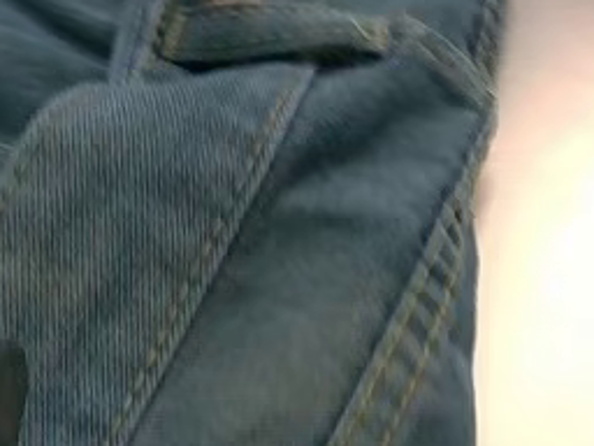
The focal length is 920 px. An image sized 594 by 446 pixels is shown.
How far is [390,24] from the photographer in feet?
0.787

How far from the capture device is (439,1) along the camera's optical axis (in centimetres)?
26.4

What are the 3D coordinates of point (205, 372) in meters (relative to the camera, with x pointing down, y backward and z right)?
(0.030, -0.184, -0.019)

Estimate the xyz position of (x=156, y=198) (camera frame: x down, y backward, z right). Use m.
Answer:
(-0.005, -0.195, -0.030)

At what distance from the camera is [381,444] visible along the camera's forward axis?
18.5 cm

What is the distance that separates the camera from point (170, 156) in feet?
0.651

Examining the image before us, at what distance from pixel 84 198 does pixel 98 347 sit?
3.2 centimetres

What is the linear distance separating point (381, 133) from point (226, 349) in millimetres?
69

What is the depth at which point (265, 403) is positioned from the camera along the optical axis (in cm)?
18.2

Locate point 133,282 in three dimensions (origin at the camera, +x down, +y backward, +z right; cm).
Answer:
(1.2, -18.8, -3.4)

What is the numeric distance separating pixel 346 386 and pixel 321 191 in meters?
0.046

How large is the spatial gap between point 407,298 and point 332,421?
1.33 inches

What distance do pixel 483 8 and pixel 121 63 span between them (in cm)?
10.5

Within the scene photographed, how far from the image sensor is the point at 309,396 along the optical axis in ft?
0.604

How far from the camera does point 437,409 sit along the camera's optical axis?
194mm

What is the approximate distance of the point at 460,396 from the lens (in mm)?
200

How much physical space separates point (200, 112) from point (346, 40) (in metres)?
0.047

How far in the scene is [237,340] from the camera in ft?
0.620
